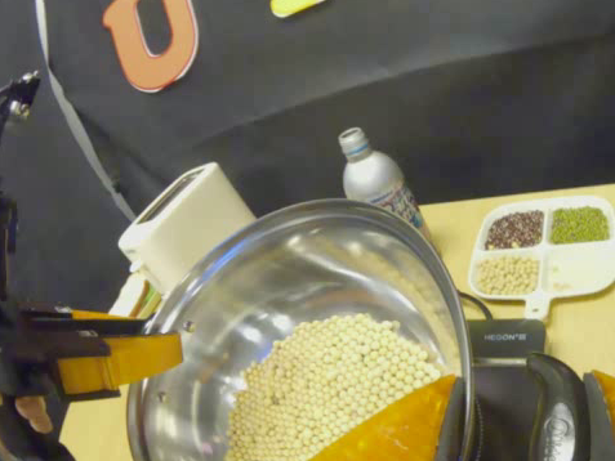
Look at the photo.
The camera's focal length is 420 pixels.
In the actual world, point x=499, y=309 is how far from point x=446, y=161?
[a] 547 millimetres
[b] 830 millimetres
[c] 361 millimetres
[c] 361 millimetres
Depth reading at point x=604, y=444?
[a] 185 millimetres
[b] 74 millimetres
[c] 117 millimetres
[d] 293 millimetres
[b] 74 millimetres
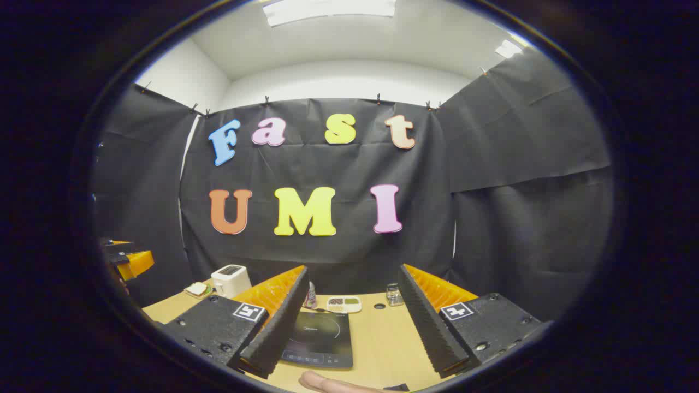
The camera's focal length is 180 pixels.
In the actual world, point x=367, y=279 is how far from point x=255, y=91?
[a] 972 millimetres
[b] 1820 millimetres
[b] 1820 millimetres
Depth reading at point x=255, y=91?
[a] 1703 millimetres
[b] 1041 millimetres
[b] 1041 millimetres
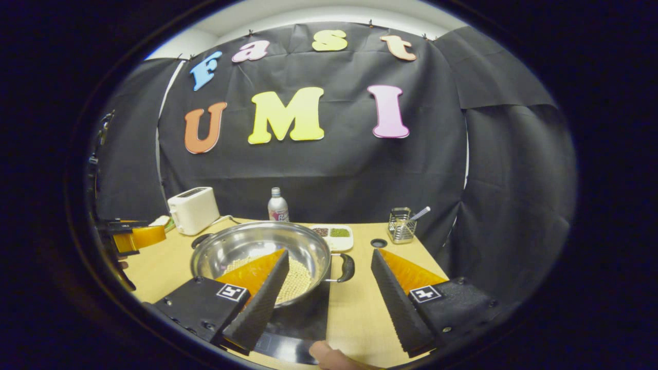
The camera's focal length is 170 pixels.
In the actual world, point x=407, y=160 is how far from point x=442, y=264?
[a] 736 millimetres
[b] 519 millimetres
[a] 736 millimetres
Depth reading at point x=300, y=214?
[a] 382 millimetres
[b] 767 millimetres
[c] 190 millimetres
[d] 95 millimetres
[b] 767 millimetres
